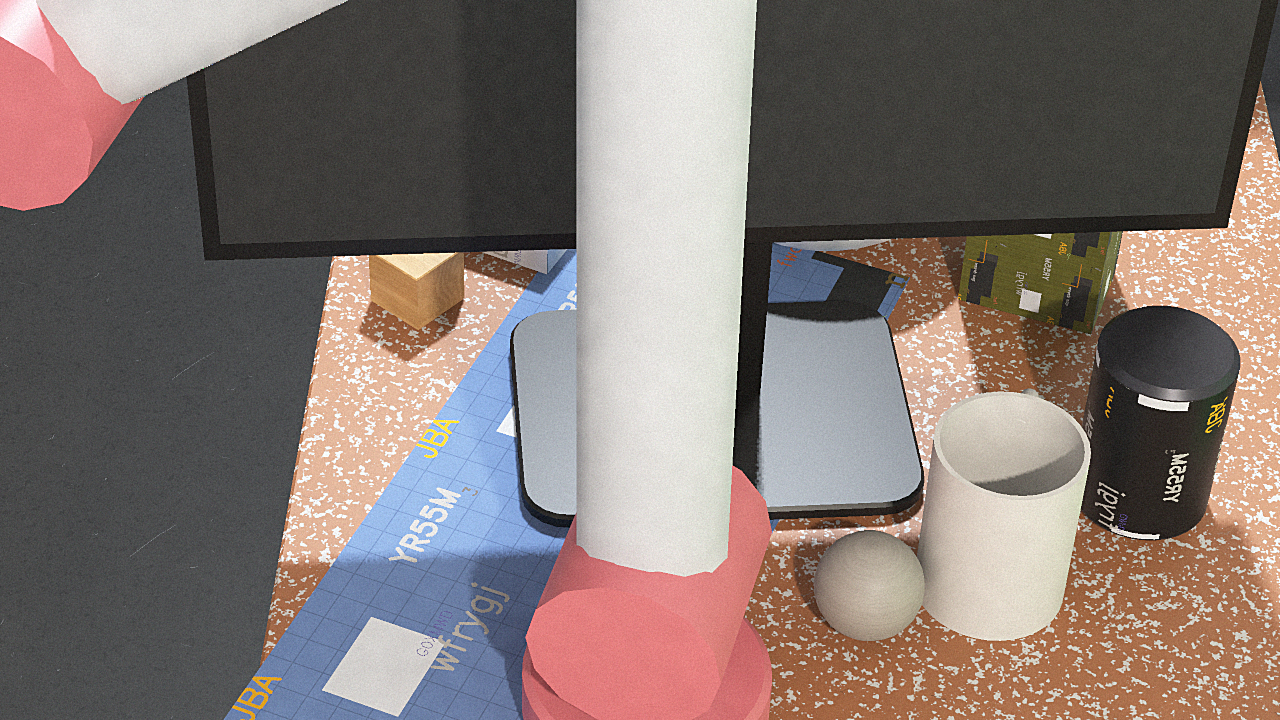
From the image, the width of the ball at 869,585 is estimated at 0.06 m.
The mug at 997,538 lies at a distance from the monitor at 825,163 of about 0.21 m.
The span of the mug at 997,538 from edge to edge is 0.08 m.
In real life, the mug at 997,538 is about 0.13 m long.
